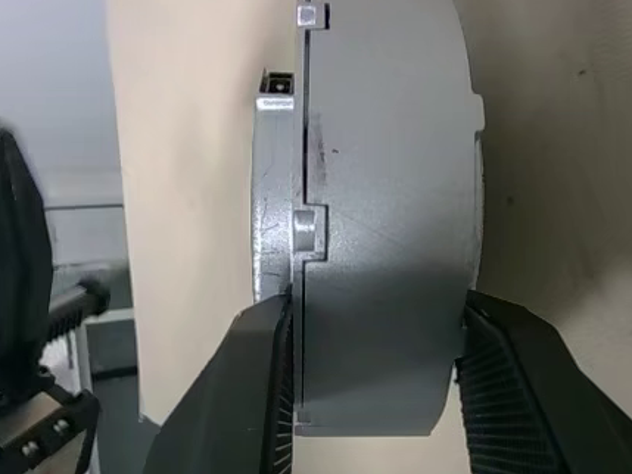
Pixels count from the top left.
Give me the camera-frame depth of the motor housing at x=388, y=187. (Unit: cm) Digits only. 8.2
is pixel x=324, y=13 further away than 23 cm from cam no
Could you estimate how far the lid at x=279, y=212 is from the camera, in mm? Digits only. 91
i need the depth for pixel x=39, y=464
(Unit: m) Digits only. 0.131
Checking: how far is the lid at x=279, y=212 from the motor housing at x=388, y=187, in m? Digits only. 0.019
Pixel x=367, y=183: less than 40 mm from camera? no
